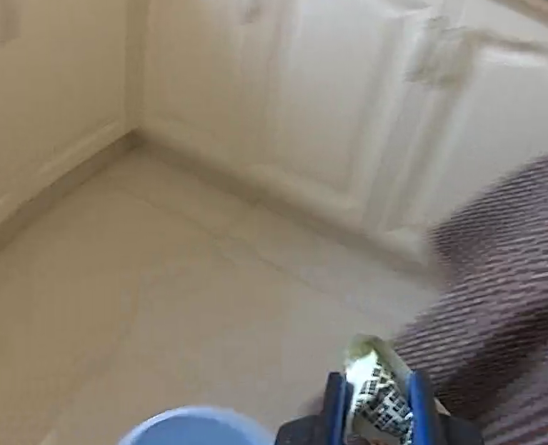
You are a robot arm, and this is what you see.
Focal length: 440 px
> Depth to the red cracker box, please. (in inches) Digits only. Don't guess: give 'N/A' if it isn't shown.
N/A
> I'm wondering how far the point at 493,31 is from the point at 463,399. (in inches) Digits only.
26.8
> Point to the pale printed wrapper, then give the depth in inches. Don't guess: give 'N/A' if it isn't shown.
382,402, 4.2in
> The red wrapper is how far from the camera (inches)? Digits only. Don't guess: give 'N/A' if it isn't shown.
N/A
